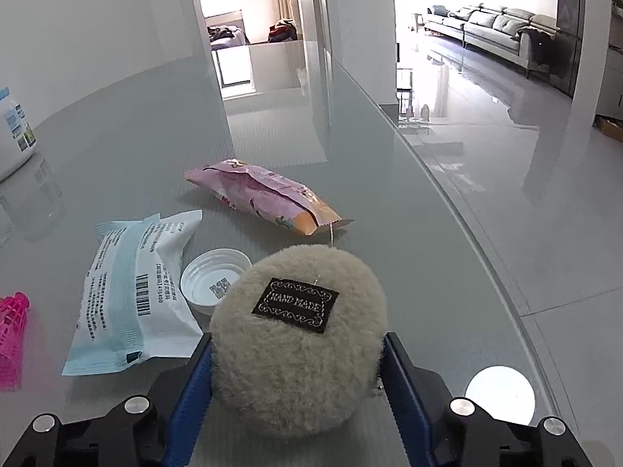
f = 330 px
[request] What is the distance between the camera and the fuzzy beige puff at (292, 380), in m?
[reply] 0.093 m.
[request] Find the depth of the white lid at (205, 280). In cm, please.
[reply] 17.9 cm.
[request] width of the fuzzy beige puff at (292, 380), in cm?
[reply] 5.5 cm.
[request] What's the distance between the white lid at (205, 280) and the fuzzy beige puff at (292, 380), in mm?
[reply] 103 mm.
